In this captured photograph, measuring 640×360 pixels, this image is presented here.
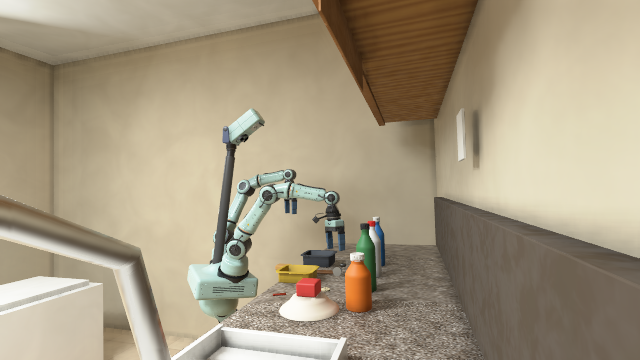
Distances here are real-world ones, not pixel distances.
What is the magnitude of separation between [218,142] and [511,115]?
8.280 feet

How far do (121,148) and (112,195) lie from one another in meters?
0.471

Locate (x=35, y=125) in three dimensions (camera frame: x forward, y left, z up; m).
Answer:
(3.152, 2.881, 0.552)

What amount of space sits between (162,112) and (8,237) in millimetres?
3057

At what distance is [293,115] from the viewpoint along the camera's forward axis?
2537 millimetres

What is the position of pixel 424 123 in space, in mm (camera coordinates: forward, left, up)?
(2246, -754, 408)

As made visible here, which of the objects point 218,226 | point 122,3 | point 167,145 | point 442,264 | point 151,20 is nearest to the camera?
point 442,264

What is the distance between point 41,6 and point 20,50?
3.448 feet

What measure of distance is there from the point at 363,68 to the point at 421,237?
1483 mm

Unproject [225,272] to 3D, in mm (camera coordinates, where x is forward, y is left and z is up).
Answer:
(1534, 466, -456)

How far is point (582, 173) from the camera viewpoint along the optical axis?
1.044ft

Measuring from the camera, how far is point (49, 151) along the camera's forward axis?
3265 millimetres

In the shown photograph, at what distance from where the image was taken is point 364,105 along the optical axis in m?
2.373

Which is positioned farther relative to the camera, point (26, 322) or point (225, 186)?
point (26, 322)

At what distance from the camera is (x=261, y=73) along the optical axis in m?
2.628

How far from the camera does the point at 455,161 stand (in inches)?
48.33

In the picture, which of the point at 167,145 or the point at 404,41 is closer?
the point at 404,41

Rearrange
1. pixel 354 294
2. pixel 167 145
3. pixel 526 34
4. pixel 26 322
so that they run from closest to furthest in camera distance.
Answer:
pixel 526 34, pixel 354 294, pixel 26 322, pixel 167 145

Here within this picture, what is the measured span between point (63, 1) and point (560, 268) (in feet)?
10.421

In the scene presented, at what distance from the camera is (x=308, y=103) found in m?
2.502

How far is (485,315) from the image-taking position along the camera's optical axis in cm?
58.1

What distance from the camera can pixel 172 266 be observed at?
2839 millimetres

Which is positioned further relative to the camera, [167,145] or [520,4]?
[167,145]
